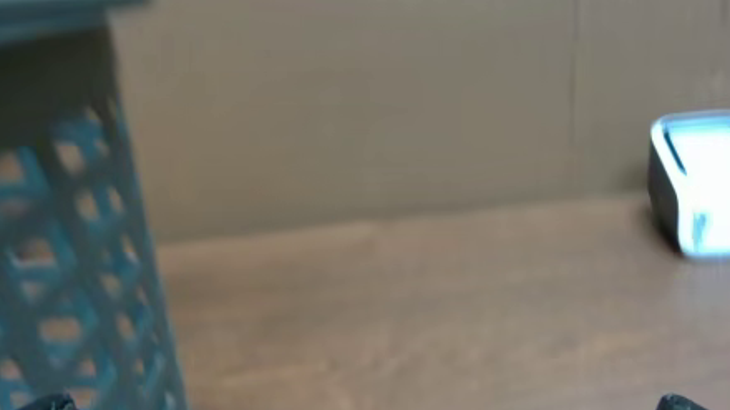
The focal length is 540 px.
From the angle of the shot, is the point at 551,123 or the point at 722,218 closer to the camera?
the point at 722,218

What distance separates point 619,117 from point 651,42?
0.261ft

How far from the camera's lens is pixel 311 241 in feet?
1.912

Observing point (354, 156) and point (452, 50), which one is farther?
point (354, 156)

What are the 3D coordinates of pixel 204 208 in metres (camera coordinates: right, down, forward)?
(-0.194, 0.005, 0.650)

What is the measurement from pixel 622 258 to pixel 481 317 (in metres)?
0.146

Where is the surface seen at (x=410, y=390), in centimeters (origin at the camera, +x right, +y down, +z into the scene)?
(3.1, 12.7, 36.1)

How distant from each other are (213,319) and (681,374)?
0.365m

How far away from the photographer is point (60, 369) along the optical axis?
0.512ft

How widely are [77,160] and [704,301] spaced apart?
0.424 metres

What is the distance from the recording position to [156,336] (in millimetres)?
215

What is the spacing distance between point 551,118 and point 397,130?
169mm

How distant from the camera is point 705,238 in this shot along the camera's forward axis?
1.515 feet

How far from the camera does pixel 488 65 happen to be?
1.879ft

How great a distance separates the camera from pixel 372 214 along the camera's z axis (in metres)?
0.648

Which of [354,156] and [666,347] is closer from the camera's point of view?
[666,347]

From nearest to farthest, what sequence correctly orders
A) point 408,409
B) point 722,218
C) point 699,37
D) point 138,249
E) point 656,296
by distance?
point 138,249
point 408,409
point 656,296
point 722,218
point 699,37

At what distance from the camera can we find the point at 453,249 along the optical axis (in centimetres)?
52.3

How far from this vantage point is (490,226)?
1.817 ft

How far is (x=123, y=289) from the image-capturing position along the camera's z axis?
0.195 meters

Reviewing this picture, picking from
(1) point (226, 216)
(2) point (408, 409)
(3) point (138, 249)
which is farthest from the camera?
(1) point (226, 216)

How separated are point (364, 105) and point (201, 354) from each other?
311 mm

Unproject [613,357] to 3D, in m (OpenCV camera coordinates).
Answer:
(0.168, 0.104, 0.361)
